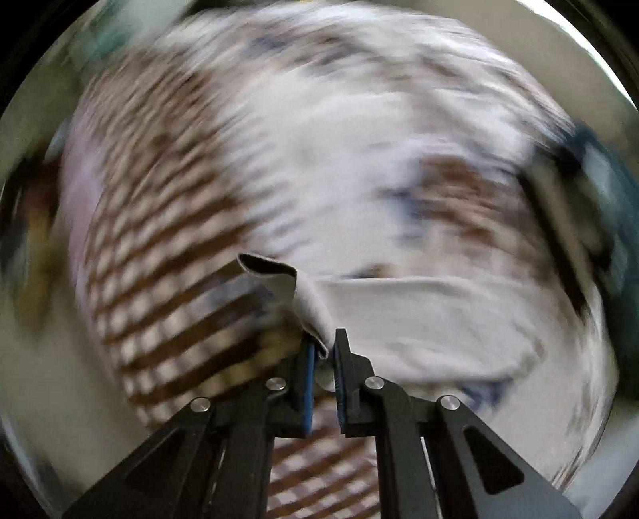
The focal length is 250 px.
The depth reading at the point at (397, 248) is 16.0 centimeters.
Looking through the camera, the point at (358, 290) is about 15.0 centimeters away.
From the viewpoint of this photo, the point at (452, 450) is 4.3 centimeters away.
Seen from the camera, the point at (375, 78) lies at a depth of 20.6 centimeters.
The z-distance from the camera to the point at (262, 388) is 6.9 centimeters.
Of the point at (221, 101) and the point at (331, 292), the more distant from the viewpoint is the point at (221, 101).
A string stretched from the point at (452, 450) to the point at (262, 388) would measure 6.0 centimeters.
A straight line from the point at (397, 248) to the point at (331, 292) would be 5.5 centimeters long.
